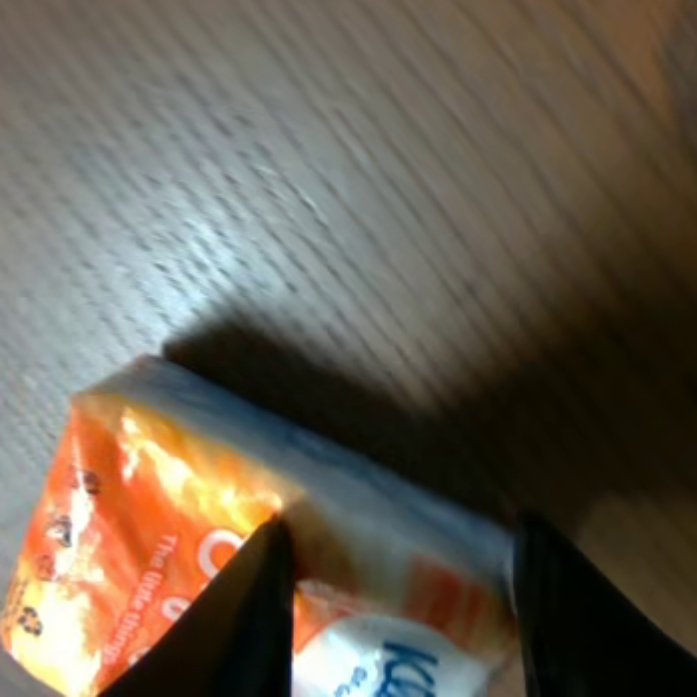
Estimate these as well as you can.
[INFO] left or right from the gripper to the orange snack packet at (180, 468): Left.
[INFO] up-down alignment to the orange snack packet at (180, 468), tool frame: Up: 1.2cm.
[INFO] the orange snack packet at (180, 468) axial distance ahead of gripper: 0.8cm.
